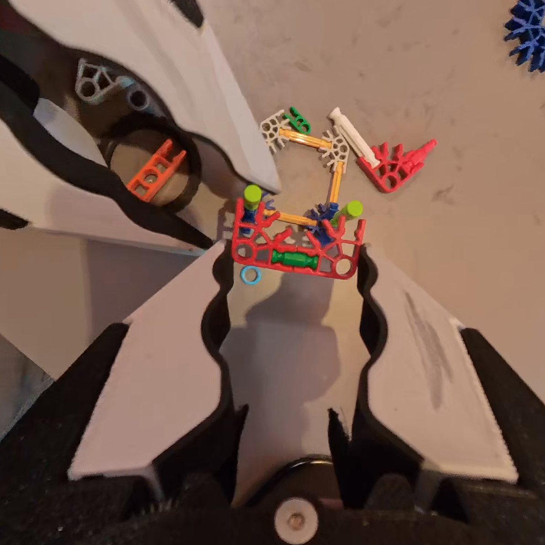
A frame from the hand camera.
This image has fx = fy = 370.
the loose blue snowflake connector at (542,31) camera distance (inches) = 7
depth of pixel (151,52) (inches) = 4
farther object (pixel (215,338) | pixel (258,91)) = pixel (258,91)
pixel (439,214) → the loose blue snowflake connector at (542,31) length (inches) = 4
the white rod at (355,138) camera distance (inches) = 7
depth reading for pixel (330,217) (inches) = 7
